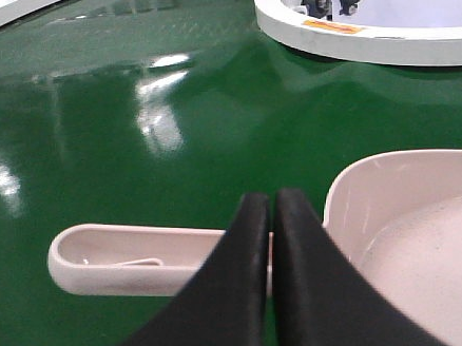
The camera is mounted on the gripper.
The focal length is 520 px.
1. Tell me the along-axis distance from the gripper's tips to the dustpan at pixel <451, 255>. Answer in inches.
6.3 inches.
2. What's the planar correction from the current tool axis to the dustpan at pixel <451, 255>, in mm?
Right by 113 millimeters / down by 135 millimeters.
